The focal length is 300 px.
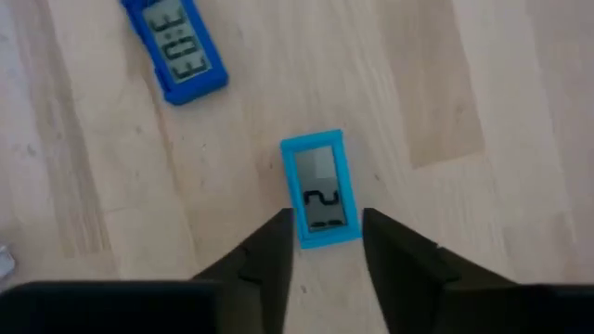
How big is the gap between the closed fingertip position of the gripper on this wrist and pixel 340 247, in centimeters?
8.1

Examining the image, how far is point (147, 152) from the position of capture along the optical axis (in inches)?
6.95

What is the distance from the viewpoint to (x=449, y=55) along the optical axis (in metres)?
0.19

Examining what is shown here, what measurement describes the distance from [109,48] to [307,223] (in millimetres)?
154

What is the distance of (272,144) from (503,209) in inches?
5.93

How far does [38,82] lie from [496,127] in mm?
276

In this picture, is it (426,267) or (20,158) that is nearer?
(426,267)

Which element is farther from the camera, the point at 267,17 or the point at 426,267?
the point at 267,17

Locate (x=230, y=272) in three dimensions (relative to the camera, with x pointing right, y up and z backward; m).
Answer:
(-0.014, -0.021, -0.061)

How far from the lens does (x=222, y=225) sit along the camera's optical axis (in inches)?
7.05

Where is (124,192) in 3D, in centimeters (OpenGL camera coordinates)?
(-10.2, -1.4, -17.6)

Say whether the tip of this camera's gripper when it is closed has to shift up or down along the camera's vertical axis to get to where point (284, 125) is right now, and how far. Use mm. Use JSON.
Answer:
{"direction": "up", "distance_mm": 45}

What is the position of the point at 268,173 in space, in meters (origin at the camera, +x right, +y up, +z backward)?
(-0.018, -0.002, -0.180)

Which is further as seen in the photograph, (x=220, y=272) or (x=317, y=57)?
(x=317, y=57)

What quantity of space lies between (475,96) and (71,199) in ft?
0.83

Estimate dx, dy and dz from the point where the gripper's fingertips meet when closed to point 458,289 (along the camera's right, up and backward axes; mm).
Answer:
(18, -3, 55)

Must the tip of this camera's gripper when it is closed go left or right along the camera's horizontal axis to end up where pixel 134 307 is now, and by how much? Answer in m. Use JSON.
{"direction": "left", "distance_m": 0.030}

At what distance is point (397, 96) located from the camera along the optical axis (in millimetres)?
185

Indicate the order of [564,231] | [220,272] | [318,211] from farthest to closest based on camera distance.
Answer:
1. [564,231]
2. [318,211]
3. [220,272]

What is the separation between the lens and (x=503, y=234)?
0.618ft

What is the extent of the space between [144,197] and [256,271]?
14.1 cm

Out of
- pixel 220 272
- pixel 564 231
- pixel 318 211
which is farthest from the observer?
pixel 564 231

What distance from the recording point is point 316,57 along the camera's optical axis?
182 millimetres

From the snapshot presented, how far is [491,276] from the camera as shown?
6.1 cm

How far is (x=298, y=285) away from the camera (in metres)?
0.18

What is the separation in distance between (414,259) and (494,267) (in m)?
0.16

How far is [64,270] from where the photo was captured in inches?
6.87
